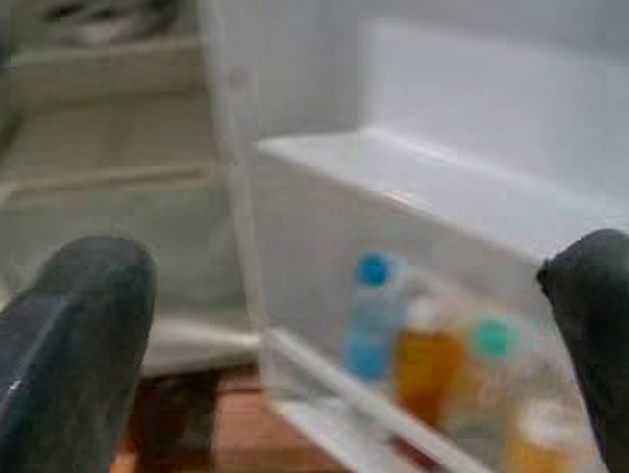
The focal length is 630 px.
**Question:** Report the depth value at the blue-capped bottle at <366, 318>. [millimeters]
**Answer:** 564 mm.

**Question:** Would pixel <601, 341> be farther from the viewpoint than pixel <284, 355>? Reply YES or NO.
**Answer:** NO.

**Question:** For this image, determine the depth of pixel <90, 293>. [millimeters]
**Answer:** 73 mm.

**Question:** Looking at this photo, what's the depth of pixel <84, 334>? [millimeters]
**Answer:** 71 mm.

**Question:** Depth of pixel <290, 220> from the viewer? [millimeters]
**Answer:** 571 mm.

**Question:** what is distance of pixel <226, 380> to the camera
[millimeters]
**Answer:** 872 mm.

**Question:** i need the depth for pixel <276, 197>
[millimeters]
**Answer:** 556 mm.

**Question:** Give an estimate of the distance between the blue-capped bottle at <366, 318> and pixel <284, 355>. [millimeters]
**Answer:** 126 mm.

